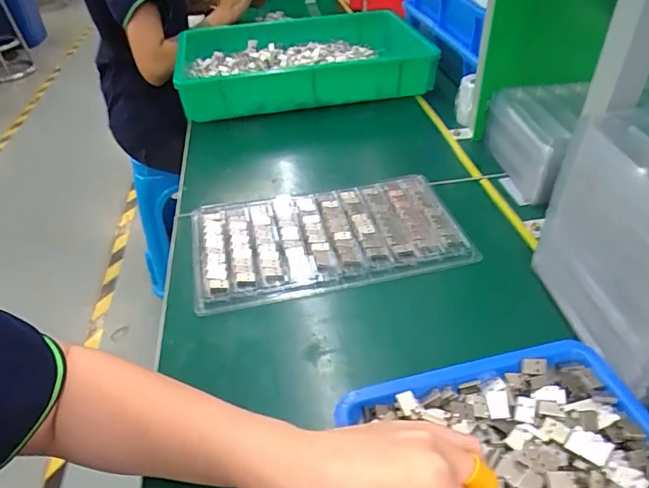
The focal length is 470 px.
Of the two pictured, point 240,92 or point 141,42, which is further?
point 141,42

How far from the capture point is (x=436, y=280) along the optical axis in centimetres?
48.5

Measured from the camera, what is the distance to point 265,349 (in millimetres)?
424

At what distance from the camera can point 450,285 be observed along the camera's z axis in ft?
1.568

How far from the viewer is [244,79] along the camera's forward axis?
29.75 inches

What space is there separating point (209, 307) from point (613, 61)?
43.0cm

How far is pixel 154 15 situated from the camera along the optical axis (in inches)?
39.82

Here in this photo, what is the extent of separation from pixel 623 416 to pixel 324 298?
262mm

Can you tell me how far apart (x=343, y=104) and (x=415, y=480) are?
2.221ft

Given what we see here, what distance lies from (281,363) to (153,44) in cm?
88.9

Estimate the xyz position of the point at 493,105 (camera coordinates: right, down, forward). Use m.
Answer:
(0.229, -0.188, 0.644)

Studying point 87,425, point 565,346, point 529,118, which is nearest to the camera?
point 87,425

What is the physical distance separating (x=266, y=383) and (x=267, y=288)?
4.09 inches

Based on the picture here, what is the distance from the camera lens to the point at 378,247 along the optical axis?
1.699 ft

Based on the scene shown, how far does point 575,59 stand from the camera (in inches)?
35.71

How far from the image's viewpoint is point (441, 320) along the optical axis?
0.451m

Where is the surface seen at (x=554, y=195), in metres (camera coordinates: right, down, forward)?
(0.211, -0.045, 0.437)

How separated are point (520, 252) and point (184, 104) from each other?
0.572m

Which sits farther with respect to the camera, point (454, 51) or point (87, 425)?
point (454, 51)

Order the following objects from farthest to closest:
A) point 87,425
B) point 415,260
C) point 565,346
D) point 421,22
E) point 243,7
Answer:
point 243,7, point 421,22, point 415,260, point 565,346, point 87,425

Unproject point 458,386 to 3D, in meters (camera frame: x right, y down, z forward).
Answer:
(0.104, 0.111, 0.369)

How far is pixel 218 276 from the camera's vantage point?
497mm

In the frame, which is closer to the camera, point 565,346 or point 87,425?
point 87,425
